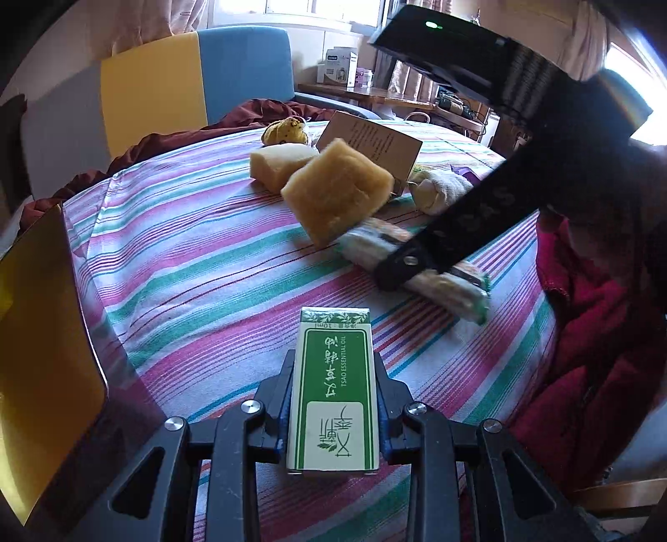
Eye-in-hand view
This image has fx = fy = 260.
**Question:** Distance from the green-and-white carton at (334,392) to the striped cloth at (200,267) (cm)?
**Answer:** Best guess: 13.6 cm.

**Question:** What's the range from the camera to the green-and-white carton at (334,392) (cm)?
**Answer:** The camera is 8.7 cm from the green-and-white carton at (334,392).

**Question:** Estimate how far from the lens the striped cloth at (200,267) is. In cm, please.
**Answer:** It's roughly 16.8 cm from the lens.

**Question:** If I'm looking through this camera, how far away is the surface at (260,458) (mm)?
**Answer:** The depth is 64 mm.

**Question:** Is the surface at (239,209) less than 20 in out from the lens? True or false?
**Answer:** true

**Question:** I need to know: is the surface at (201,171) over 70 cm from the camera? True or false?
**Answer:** false

